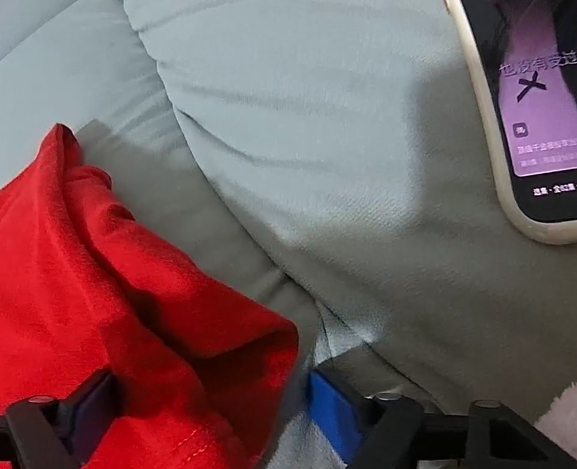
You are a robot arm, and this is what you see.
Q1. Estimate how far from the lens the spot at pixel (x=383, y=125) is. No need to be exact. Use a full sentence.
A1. In camera coordinates, the spot at pixel (x=383, y=125) has a depth of 174 mm.

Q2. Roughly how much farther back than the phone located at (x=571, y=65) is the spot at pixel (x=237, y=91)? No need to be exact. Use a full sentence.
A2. The additional distance from the camera to the spot at pixel (x=237, y=91), beyond the phone located at (x=571, y=65), is 104 mm.

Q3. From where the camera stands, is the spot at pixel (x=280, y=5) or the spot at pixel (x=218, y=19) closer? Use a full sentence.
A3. Of the two, the spot at pixel (x=280, y=5) and the spot at pixel (x=218, y=19), the one nearest the camera is the spot at pixel (x=280, y=5).

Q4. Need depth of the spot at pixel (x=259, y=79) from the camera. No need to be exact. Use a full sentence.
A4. The spot at pixel (x=259, y=79) has a depth from the camera of 223 mm.

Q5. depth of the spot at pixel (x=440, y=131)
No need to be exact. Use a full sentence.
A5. By my estimate, the spot at pixel (x=440, y=131) is 159 mm from the camera.

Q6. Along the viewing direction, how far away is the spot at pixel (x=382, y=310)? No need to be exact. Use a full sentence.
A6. In this image, the depth of the spot at pixel (x=382, y=310) is roughly 158 mm.

